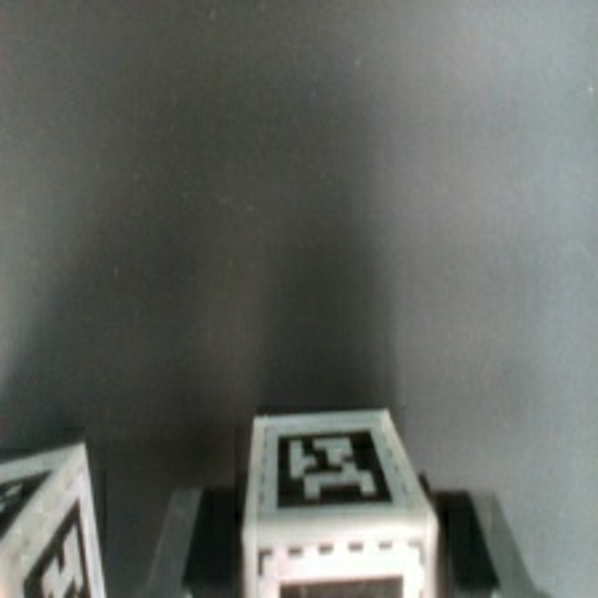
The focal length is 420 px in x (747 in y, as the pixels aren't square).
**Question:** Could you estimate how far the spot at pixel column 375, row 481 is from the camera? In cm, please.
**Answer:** 6.4 cm

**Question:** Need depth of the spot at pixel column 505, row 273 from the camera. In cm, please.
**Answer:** 8.9 cm

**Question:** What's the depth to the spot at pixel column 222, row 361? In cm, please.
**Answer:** 8.7 cm

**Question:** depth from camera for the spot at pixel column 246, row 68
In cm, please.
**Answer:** 8.2 cm

